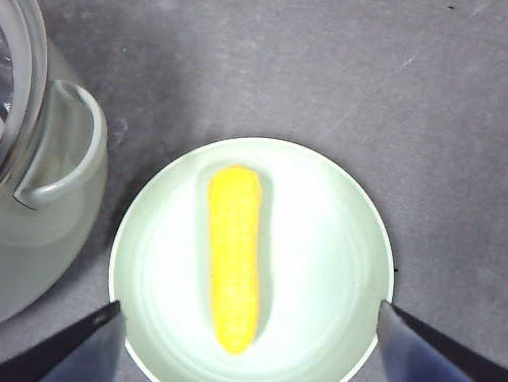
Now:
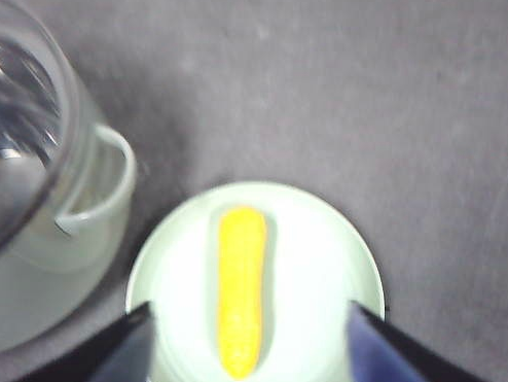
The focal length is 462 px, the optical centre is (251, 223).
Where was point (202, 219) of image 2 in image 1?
[189, 180]
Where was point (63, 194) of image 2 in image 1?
[23, 165]
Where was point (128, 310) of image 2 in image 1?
[111, 284]
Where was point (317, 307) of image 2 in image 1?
[319, 272]
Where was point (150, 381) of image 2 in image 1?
[138, 361]
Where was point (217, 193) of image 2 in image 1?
[205, 149]
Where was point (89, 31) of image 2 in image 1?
out of view
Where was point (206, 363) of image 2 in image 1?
[200, 337]
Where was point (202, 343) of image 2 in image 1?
[195, 315]
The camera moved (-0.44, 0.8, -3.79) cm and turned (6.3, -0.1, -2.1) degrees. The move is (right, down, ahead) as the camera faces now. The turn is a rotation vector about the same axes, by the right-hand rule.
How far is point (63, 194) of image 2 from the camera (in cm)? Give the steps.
Same point in image 1: (23, 165)
Lens distortion: small
Corrected for the turn = (23, 165) rotated by (-6.3, 0.1, 2.1) degrees = (27, 208)
Shift in x = 27 - 63 = -36 px
Pixels from centre = 27 - 251 = -224 px
Depth = (focal length * move right - pixels from centre * move ahead) / shift = (462 * (-0.44) - (-224) * (-3.79)) / (-36) = (-203.28 - 848.96) / (-36) = -1052.24 / (-36) = 29.2 cm
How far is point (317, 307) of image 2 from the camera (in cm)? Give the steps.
Same point in image 1: (319, 272)
Lens distortion: small
Corrected for the turn = (319, 272) rotated by (-6.3, 0.1, 2.1) degrees = (318, 327)
Shift in y = 327 - 307 = 20 px
Pixels from centre = 327 - 223 = 104 px
Depth = (focal length * move down - pixels from centre * move ahead) / shift = (462 * 0.8 - 104 * (-3.79)) / 20 = (369.6 - (-394.16)) / 20 = 763.76 / 20 = 38.2 cm
